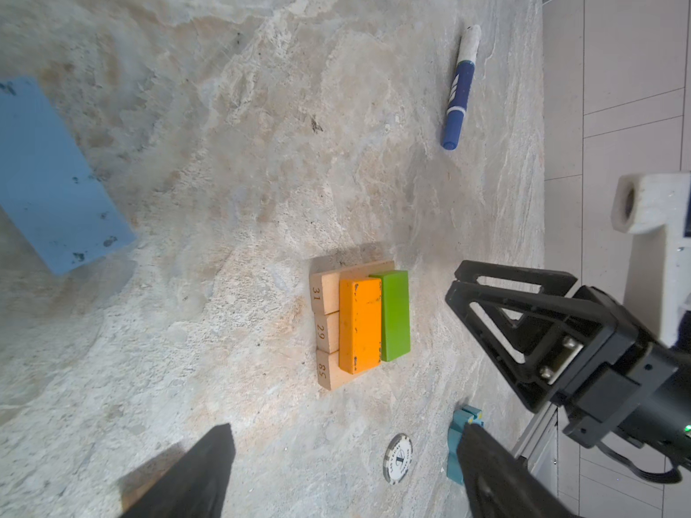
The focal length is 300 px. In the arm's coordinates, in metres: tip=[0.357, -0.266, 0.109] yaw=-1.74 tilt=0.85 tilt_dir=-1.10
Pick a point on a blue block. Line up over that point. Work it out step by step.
Blue block: at (1, 124)
Going straight down, the gripper lands at: (223, 366)
Gap right in the picture ≈ -0.081 m
Gap up in the picture ≈ 0.098 m
Picture right, in the arm's axes = (cos(yaw), sin(yaw)) = (cos(-1.74), sin(-1.74)) = (-0.168, -0.986)
Picture up, in the arm's axes = (-sin(yaw), cos(yaw)) = (0.986, -0.168)
Move = gap right * picture right + gap up * picture up = -0.081 * (-0.168, -0.986) + 0.098 * (0.986, -0.168) = (0.110, 0.063) m
Target = tip + move = (0.357, -0.266) + (0.110, 0.063) = (0.467, -0.203) m
Distance to move = sqrt(0.110^2 + 0.063^2) = 0.127 m
Lined up before moving (within 0.02 m)? 0.127 >= 0.02, so no
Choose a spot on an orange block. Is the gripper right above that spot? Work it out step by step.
Orange block: at (360, 292)
Going straight down, the gripper lands at: (223, 366)
Gap right in the picture ≈ 0.076 m
Gap up in the picture ≈ 0.036 m
Picture right, in the arm's axes = (cos(yaw), sin(yaw)) = (cos(-1.74), sin(-1.74)) = (-0.168, -0.986)
Picture up, in the arm's axes = (-sin(yaw), cos(yaw)) = (0.986, -0.168)
Move = gap right * picture right + gap up * picture up = 0.076 * (-0.168, -0.986) + 0.036 * (0.986, -0.168) = (0.023, -0.081) m
Target = tip + move = (0.357, -0.266) + (0.023, -0.081) = (0.380, -0.347) m
Distance to move = sqrt(0.023^2 + (-0.081)^2) = 0.084 m
Lined up (within 0.02 m)? 0.084 >= 0.02, so no
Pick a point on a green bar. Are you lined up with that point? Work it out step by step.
Green bar: at (395, 280)
Going straight down, the gripper lands at: (223, 366)
Gap right in the picture ≈ 0.112 m
Gap up in the picture ≈ 0.044 m
Picture right, in the arm's axes = (cos(yaw), sin(yaw)) = (cos(-1.74), sin(-1.74)) = (-0.168, -0.986)
Picture up, in the arm's axes = (-sin(yaw), cos(yaw)) = (0.986, -0.168)
Move = gap right * picture right + gap up * picture up = 0.112 * (-0.168, -0.986) + 0.044 * (0.986, -0.168) = (0.025, -0.118) m
Target = tip + move = (0.357, -0.266) + (0.025, -0.118) = (0.382, -0.384) m
Distance to move = sqrt(0.025^2 + (-0.118)^2) = 0.121 m
Lined up (within 0.02 m)? 0.121 >= 0.02, so no
